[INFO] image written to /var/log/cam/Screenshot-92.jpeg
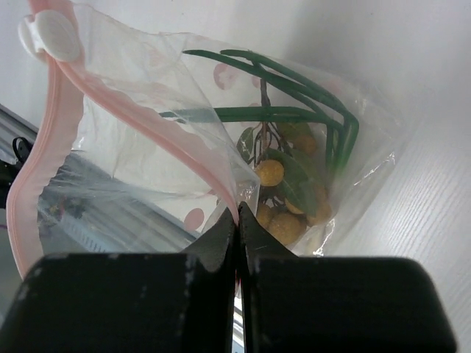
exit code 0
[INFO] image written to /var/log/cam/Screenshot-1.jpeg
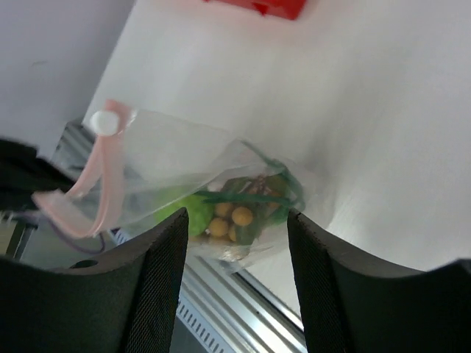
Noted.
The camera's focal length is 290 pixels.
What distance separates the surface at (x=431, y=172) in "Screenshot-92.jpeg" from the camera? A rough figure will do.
29 cm.
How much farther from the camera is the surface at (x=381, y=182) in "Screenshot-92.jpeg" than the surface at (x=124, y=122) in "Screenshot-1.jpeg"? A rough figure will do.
12 cm.
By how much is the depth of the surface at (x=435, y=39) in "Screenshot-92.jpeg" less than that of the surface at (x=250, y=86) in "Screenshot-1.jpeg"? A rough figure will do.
23 cm.
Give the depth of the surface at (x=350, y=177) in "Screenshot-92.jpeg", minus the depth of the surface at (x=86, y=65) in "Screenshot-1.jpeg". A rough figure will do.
-38 cm.
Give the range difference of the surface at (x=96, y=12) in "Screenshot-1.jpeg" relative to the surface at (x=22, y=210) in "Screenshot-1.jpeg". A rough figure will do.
46 cm.
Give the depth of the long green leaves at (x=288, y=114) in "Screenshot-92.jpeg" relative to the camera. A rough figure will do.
36 cm.
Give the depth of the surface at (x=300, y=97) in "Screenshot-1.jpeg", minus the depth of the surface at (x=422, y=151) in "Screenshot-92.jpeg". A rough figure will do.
16 cm.
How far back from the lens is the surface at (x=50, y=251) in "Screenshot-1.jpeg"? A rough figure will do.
73 cm.
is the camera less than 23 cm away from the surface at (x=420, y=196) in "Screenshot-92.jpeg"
No.
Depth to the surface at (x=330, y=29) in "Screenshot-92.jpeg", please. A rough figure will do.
32 cm.
